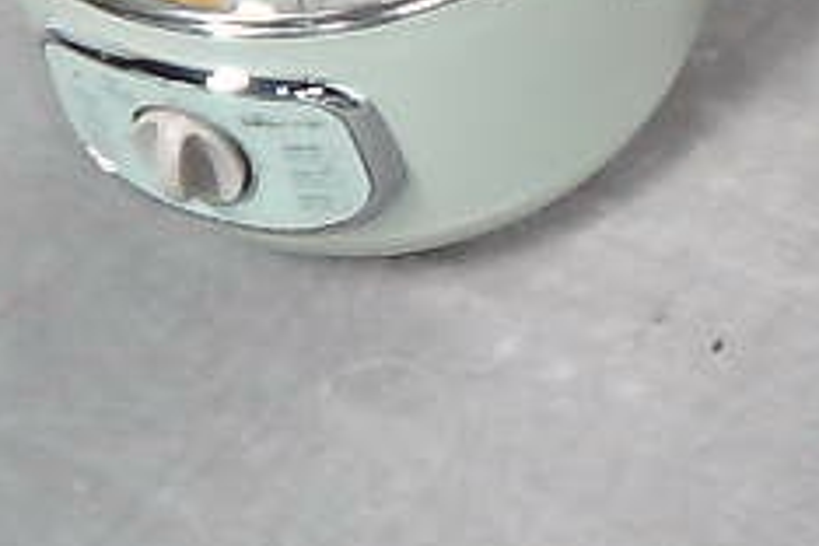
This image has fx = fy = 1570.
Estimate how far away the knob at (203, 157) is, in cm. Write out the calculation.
Actual size ≈ 3.3 cm
Edges: (145, 157), (246, 157)
Size in pixels = 246 - 145 = 101 px
Depth = focal length × actual size / size in pixels = 1570 × 3.3 / 101 = 51.3 cm
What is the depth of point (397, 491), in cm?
52.8
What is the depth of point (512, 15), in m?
0.474
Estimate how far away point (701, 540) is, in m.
0.511
